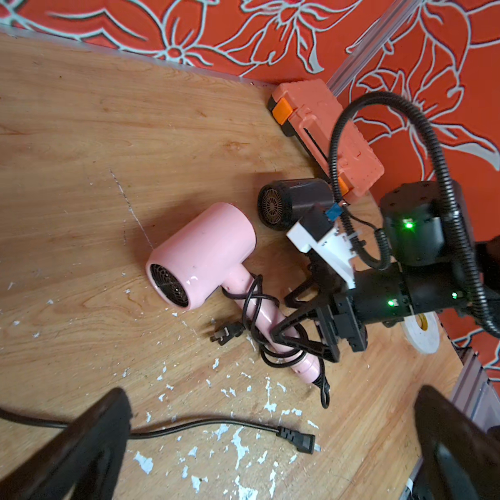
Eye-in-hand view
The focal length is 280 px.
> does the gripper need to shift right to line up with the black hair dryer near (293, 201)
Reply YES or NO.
YES
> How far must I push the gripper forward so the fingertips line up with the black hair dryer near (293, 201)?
roughly 0.336 m
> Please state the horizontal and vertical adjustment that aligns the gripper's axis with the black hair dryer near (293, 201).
right 0.036 m, down 0.050 m
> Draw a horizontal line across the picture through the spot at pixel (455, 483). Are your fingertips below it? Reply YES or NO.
NO
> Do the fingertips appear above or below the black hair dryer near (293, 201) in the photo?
below
